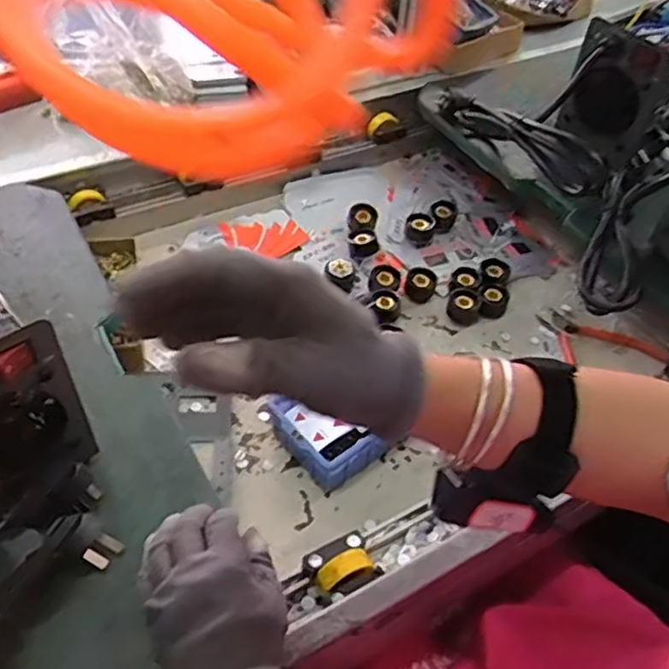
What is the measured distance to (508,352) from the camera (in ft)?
2.617

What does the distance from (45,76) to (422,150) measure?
94.6 centimetres

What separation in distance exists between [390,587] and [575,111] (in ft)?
2.275

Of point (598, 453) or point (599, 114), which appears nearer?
point (598, 453)

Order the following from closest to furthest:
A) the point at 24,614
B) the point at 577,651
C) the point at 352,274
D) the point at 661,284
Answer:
the point at 24,614, the point at 577,651, the point at 661,284, the point at 352,274

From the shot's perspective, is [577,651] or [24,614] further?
[577,651]

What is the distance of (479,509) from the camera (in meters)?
0.400

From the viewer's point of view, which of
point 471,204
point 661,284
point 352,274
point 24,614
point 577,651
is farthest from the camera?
point 471,204

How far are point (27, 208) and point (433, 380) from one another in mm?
606

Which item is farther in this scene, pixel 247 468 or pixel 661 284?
pixel 661 284

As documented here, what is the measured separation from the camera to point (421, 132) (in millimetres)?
1012

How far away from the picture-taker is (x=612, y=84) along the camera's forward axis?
0.841 meters

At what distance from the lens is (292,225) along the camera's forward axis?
883mm

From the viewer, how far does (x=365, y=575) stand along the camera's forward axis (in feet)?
1.745

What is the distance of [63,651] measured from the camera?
0.459 meters

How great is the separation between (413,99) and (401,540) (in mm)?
681

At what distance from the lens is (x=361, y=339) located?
30.7cm

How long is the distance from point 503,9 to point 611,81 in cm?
42.9

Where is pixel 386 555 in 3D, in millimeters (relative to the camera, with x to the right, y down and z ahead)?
(45, 190, 580)

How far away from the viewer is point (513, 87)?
109.2 cm

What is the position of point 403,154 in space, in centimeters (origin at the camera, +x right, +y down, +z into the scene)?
(10.8, -28.0, 104.9)

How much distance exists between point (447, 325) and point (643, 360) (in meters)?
0.234

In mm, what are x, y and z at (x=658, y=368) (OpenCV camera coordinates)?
(378, 40, 787)
